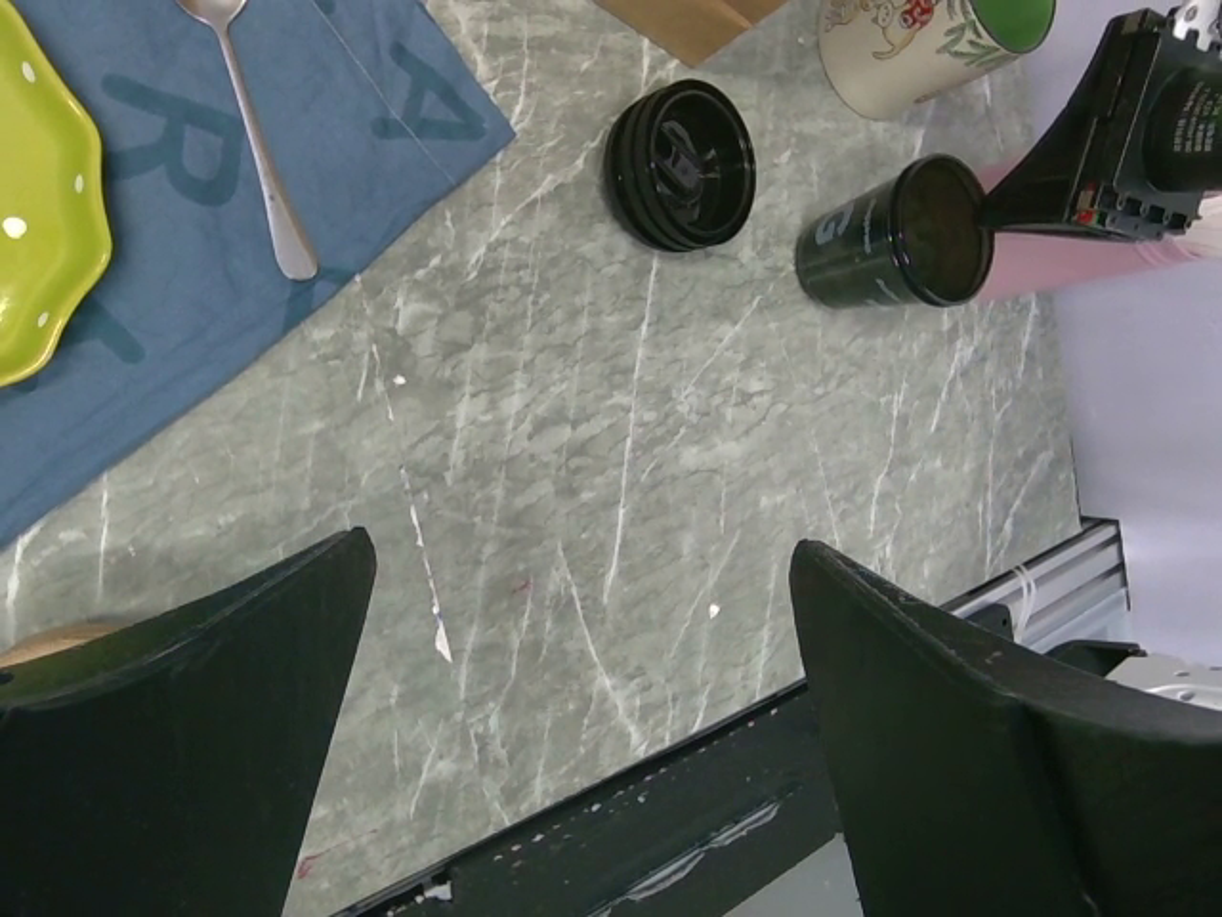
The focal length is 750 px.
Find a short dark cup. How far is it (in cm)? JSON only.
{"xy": [680, 157], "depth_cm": 42.7}
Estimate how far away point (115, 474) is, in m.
0.325
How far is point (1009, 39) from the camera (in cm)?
44.7
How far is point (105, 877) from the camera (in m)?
0.074
